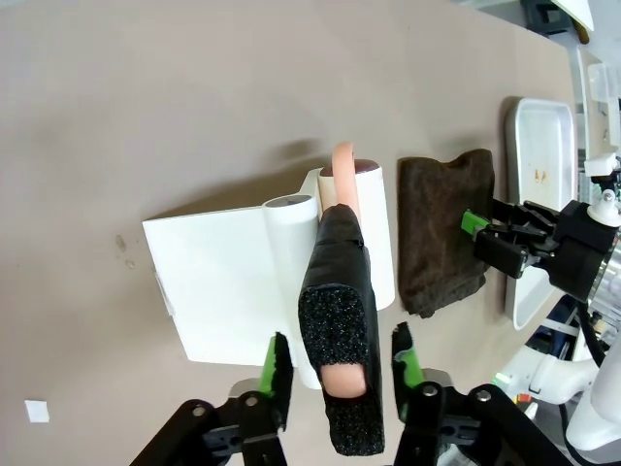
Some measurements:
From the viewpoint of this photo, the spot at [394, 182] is 310 mm away.
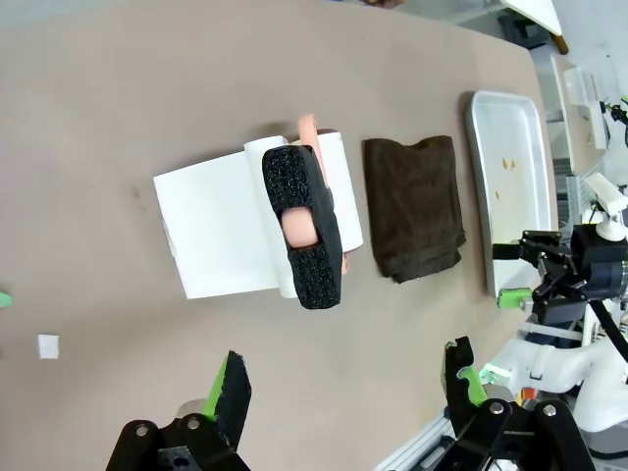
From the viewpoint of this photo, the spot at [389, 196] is 391 mm away.
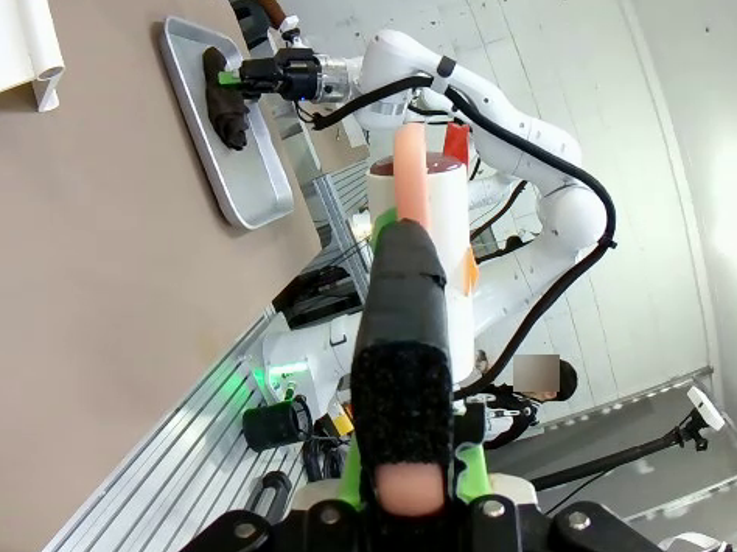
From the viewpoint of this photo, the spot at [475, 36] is 3507 mm away.
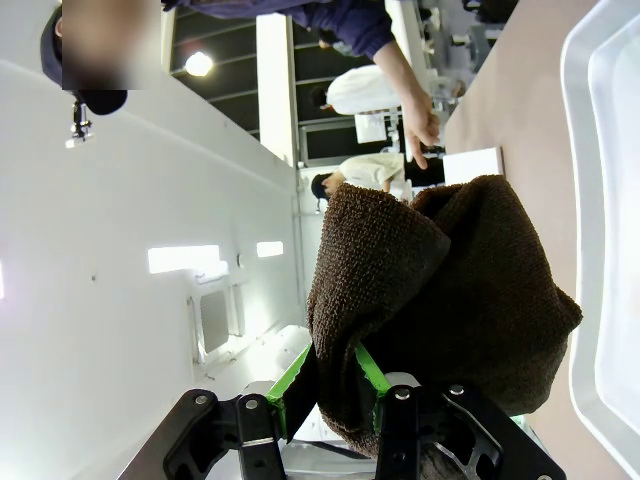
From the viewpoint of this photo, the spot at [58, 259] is 1482 mm away.
